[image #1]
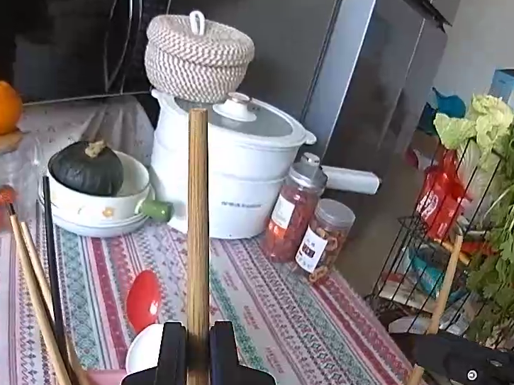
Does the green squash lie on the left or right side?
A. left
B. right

A

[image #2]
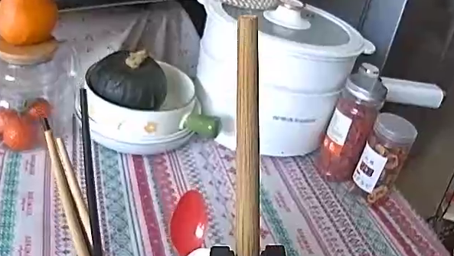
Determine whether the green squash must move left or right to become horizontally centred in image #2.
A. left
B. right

B

